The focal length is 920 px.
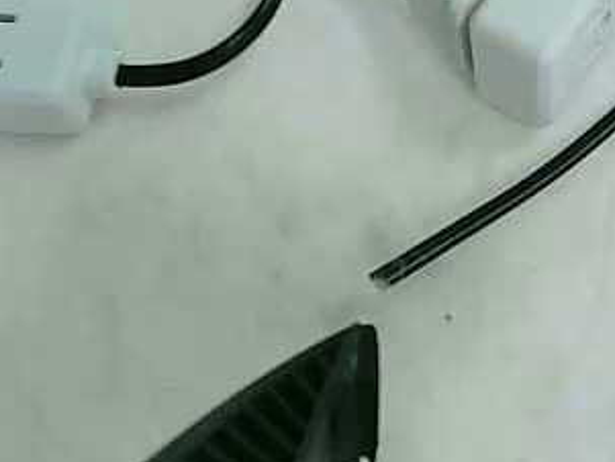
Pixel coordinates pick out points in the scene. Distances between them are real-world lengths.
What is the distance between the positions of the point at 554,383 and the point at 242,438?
0.345 ft

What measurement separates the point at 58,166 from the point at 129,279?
3.5 cm

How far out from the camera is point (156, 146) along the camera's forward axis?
0.231 metres

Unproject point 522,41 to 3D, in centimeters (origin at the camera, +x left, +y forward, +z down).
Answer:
(-4.5, 18.9, -4.0)

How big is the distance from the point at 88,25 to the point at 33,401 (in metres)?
0.090

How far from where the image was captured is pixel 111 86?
0.774 feet

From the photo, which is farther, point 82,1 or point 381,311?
point 82,1

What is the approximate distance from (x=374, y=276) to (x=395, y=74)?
2.06 inches

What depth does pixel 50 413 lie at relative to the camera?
21.7 cm

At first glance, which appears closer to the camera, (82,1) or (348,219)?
(348,219)

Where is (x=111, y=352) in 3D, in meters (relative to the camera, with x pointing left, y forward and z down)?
(0.044, 0.218, 0.028)

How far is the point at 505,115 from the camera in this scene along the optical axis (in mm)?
215

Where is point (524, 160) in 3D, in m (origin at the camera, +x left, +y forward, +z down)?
(-0.050, 0.210, -0.017)

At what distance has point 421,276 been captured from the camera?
0.208 m

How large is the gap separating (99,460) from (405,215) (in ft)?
0.284

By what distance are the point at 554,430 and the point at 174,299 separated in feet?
0.299

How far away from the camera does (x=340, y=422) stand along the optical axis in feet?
0.397

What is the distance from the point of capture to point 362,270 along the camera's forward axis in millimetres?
211

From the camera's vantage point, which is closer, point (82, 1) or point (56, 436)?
point (56, 436)

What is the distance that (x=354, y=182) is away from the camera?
0.218 meters

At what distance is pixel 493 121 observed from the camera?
8.47 inches
